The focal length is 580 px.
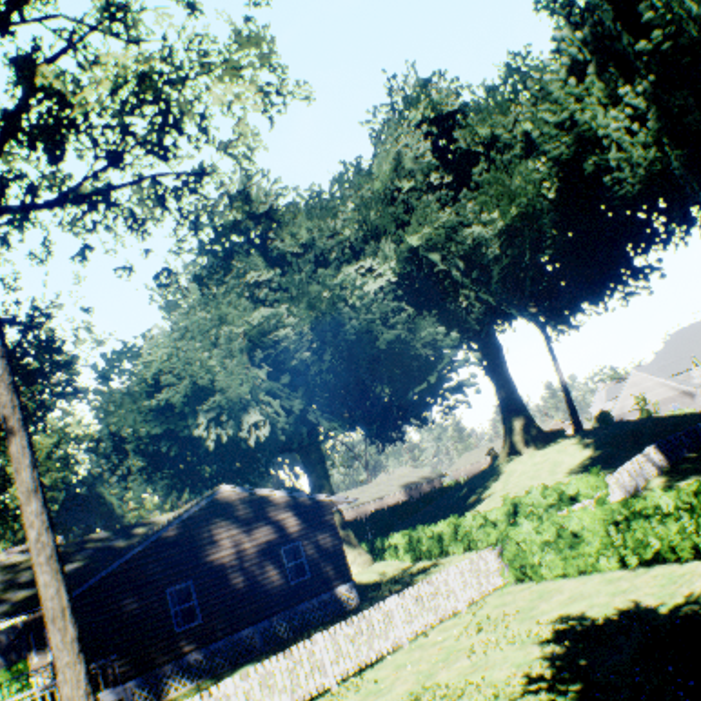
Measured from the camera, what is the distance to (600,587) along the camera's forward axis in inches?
586

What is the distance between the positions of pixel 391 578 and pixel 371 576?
281 cm

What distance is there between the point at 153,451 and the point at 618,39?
111 feet

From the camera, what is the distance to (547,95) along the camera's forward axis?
23.0m

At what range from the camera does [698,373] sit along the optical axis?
66168 millimetres

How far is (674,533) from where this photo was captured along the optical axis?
50.2 feet

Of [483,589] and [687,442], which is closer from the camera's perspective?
[483,589]

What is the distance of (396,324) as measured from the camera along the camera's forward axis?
32.0m

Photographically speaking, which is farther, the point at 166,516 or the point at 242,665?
the point at 166,516

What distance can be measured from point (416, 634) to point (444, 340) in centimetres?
1902

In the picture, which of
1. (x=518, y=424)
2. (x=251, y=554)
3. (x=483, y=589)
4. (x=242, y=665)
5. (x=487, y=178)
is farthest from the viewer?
(x=518, y=424)

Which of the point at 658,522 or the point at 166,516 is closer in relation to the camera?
the point at 658,522

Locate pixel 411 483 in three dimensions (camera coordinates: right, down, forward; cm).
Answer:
(803, 1735, 7463)

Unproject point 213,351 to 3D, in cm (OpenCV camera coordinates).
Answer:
(-778, 8, 3383)

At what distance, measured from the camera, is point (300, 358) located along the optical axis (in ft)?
109

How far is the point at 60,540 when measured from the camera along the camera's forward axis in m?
59.3

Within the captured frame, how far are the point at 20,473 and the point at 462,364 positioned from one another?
24.3 metres

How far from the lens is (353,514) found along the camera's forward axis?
224ft

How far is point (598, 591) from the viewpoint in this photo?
14628 millimetres

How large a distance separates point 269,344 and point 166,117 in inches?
818

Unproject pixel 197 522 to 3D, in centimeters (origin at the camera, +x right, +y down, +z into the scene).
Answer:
(-613, 693, 2363)

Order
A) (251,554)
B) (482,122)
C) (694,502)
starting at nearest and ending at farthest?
(694,502) → (251,554) → (482,122)

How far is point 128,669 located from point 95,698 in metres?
8.39
